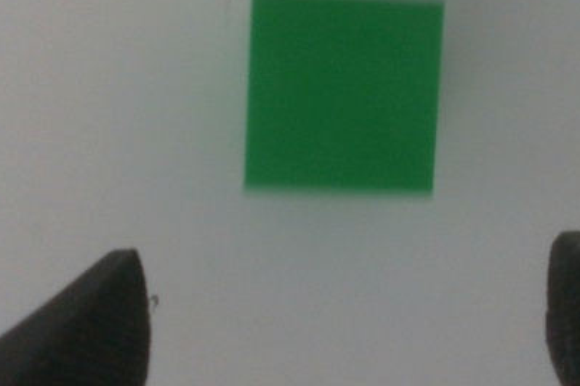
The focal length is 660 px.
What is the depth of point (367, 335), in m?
0.22
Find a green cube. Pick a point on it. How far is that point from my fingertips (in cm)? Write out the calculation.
Where the fingertips would meet: pixel (359, 285), depth ≈ 11.9 cm
Green cube: pixel (343, 93), depth ≈ 16.0 cm
Ahead = object depth - fingertip depth = 16.0 - 11.9 = 4.1 cm
Right of the fingertips ≈ -0.3 cm
Down from the fingertips ≈ -3.7 cm
Total distance = √(ahead² + right² + down²) = √(4.1² + (-0.3)² + (-3.7)²) = 5.5 cm
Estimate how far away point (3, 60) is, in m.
0.20
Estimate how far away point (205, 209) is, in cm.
21.1
